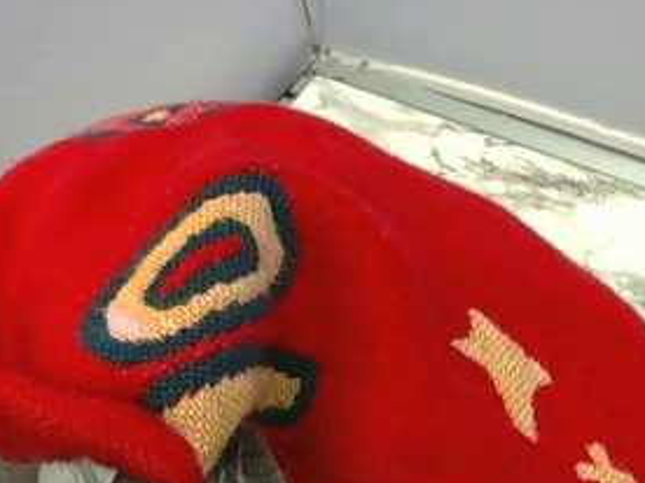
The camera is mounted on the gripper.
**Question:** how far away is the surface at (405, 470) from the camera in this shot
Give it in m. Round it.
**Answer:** approximately 0.15 m

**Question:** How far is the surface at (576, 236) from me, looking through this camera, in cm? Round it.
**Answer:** approximately 69 cm

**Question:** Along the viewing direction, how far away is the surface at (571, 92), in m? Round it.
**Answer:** approximately 0.75 m

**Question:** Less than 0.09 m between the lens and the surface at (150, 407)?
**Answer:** nope

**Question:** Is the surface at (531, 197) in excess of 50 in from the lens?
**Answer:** nope

